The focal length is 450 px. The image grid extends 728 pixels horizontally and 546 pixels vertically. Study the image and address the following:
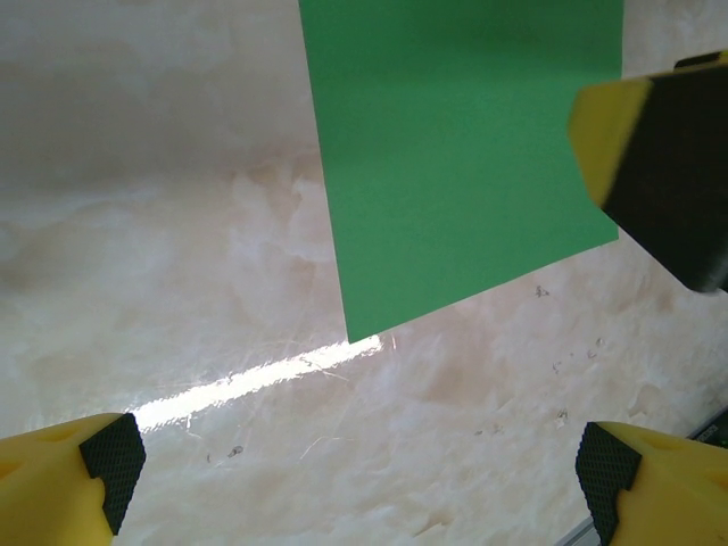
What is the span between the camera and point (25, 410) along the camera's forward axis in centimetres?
12.9

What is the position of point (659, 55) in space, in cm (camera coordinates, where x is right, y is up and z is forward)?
(18.3, 13.4, 26.8)

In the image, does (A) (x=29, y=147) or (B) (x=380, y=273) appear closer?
(A) (x=29, y=147)

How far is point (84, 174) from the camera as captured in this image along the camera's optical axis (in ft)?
0.413

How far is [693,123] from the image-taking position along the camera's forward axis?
106 mm

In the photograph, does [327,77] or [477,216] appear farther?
[477,216]

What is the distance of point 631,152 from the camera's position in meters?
0.120

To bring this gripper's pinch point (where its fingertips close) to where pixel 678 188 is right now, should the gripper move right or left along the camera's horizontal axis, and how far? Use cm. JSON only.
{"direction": "right", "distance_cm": 8.2}

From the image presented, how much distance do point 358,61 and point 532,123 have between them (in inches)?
4.06

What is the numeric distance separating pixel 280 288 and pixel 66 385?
0.240 ft

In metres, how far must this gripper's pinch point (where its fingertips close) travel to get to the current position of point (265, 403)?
0.086

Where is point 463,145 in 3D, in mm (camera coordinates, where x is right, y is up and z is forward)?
(48, 59, 199)

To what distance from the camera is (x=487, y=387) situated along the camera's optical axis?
241 millimetres

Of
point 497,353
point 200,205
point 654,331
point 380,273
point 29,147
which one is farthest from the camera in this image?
point 654,331

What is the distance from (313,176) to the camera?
0.536ft

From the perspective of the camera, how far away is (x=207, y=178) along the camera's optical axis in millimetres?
144

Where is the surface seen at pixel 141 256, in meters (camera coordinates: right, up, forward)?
(-0.067, 0.006, 0.138)

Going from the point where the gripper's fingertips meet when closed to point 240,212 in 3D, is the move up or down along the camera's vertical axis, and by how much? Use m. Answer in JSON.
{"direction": "up", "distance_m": 0.056}

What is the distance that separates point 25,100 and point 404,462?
203 mm

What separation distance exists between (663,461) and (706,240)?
2.71 inches

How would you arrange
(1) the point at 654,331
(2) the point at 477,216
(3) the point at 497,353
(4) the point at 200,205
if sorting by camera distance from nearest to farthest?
(4) the point at 200,205 < (2) the point at 477,216 < (3) the point at 497,353 < (1) the point at 654,331

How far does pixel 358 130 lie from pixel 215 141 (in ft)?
0.179

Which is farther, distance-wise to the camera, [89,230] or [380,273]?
[380,273]

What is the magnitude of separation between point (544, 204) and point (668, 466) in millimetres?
187

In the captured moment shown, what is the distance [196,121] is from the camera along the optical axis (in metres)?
0.139

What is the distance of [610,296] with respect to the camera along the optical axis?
291 millimetres

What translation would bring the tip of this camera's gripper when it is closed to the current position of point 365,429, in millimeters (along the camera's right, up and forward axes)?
(3, -34, 107)
